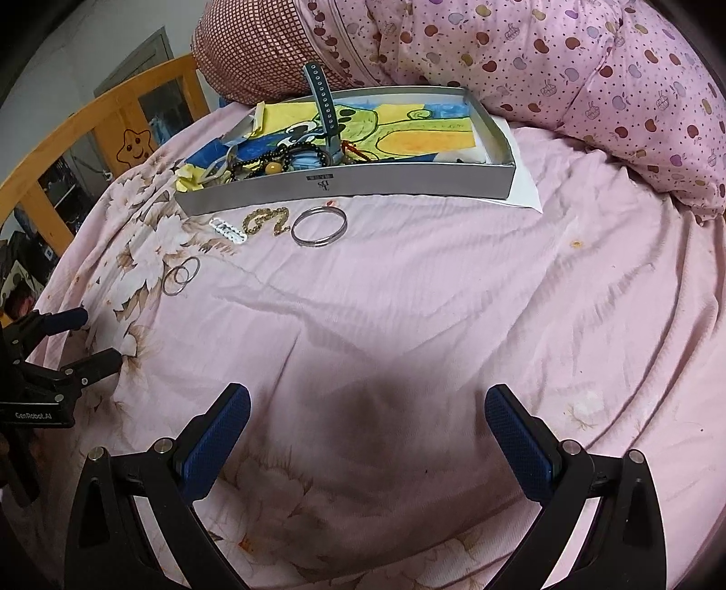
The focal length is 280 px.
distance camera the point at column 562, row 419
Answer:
Roughly 10.8 centimeters from the viewpoint.
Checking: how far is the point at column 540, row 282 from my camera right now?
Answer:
Somewhere near 15.5 centimeters.
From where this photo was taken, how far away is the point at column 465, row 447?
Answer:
11.1 centimeters or so.
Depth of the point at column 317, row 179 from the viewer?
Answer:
Close to 21.6 centimeters.
